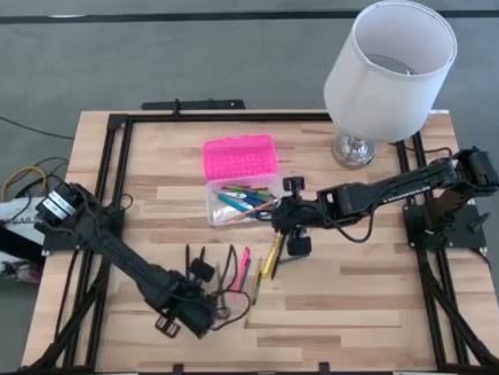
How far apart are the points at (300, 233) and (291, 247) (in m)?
0.040
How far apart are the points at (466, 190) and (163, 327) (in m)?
0.699
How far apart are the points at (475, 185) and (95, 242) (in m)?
0.693
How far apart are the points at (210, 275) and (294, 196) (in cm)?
27.8
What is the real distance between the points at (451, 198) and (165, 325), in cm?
69.7
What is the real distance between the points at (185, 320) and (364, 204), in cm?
42.4
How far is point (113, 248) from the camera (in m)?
0.652
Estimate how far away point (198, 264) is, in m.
0.880
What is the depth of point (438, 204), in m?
0.859
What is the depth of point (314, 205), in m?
0.735
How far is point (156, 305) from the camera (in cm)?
68.0
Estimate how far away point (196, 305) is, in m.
0.744
